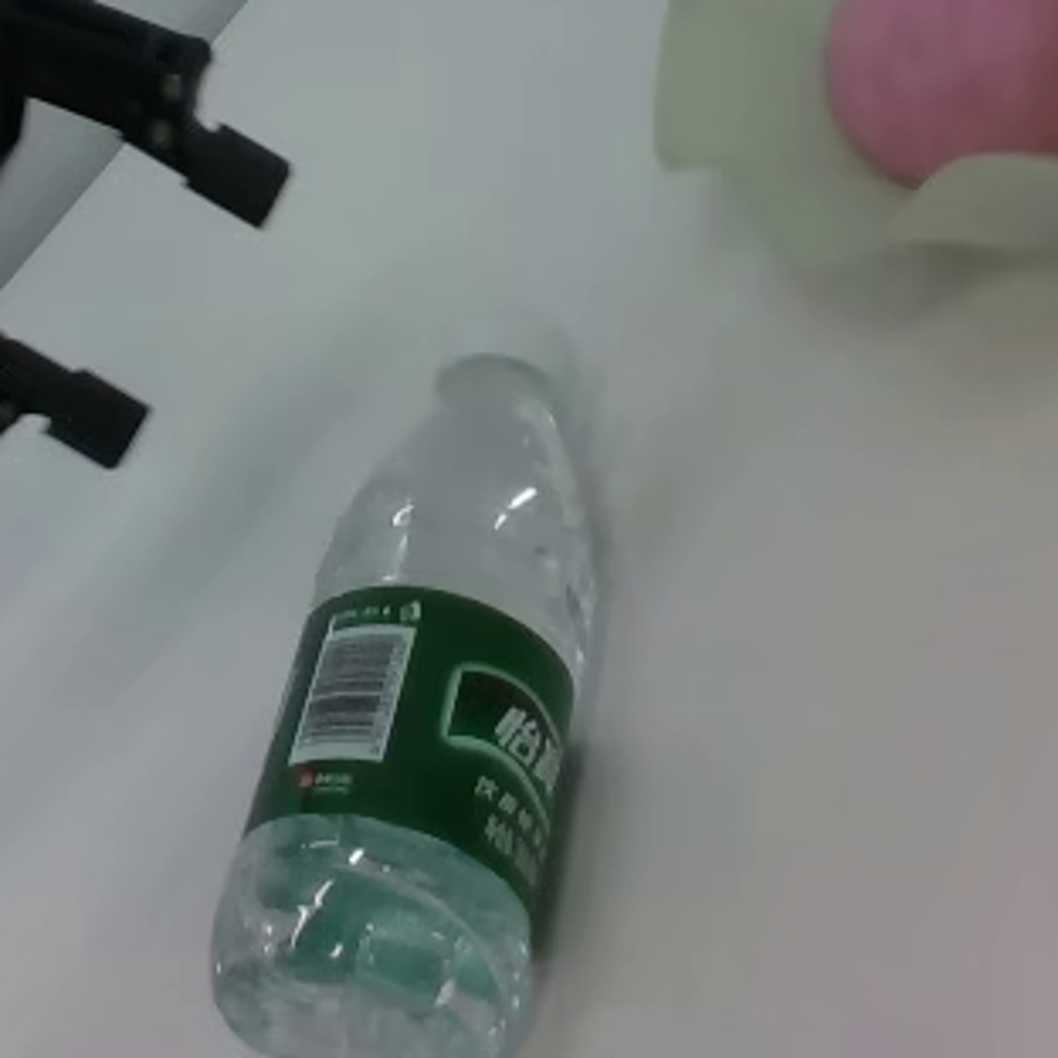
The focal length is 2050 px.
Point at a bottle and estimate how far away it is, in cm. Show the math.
Pixel: (374, 913)
Opposite edges: (291, 690), (565, 735)
Span in pixels = √((565 − 291)² + (735 − 690)²) = 278 px
Actual span ≈ 5.5 cm
Distance from the camera = focal length × actual span / span in pixels = 2050 × 5.5 / 278 = 40.6 cm
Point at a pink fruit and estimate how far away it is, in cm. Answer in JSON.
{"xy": [991, 32], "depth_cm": 41.4}
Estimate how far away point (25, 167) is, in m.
0.906
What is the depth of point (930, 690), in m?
0.381
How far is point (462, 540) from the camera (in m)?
0.428
